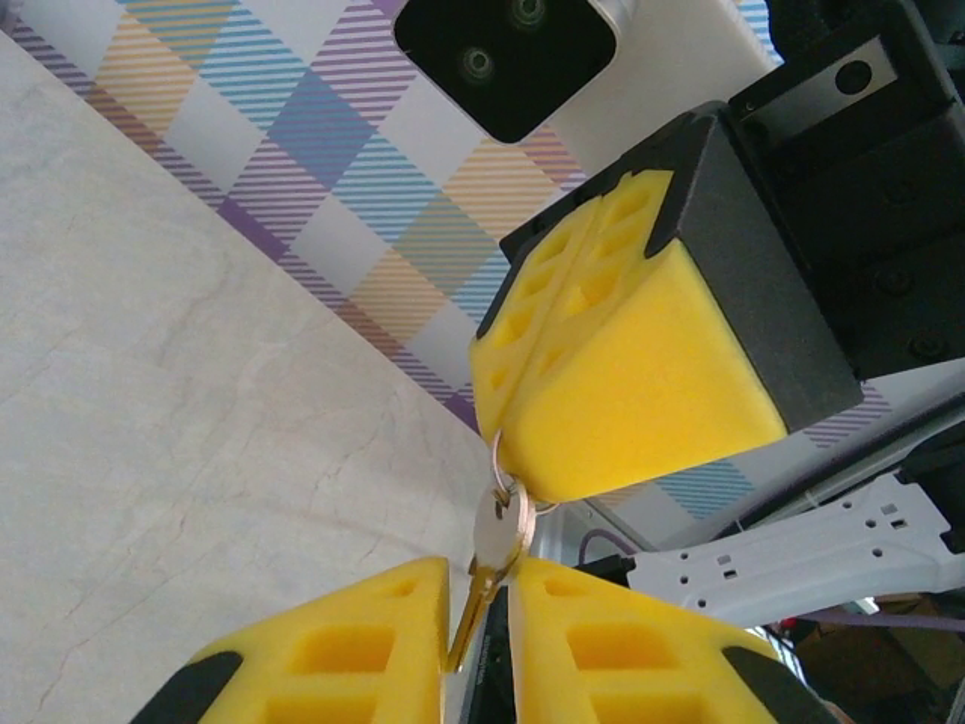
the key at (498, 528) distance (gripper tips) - 0.013 m.
